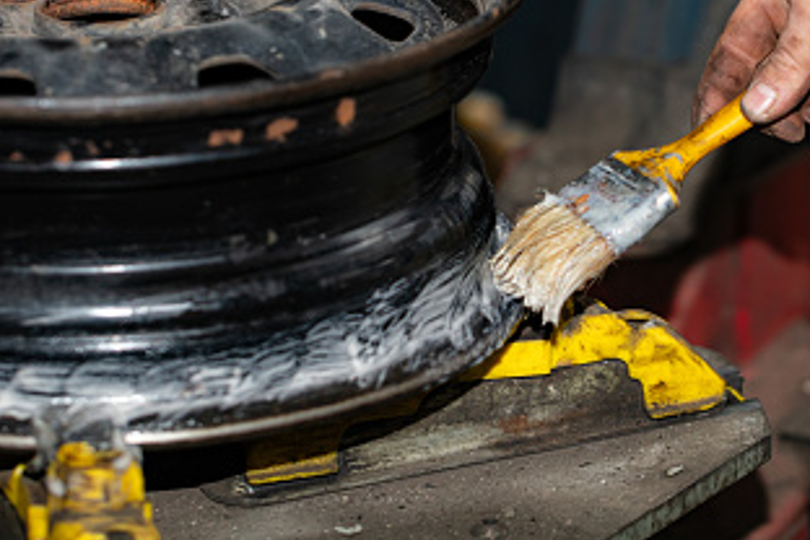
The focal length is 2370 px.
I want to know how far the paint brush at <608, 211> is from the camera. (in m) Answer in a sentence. The estimated depth of the paint brush at <608, 211> from the camera is 1.152m.
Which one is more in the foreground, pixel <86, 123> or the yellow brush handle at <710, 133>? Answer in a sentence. Between pixel <86, 123> and the yellow brush handle at <710, 133>, the one more in the foreground is pixel <86, 123>.
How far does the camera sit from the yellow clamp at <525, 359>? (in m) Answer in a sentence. The distance from the camera to the yellow clamp at <525, 359> is 1.190m.
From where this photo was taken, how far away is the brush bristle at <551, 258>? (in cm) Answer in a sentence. Relative to the camera, the brush bristle at <551, 258> sits at a depth of 112.5cm.
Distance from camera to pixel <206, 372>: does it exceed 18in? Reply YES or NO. YES.
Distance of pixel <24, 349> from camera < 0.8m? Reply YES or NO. NO.
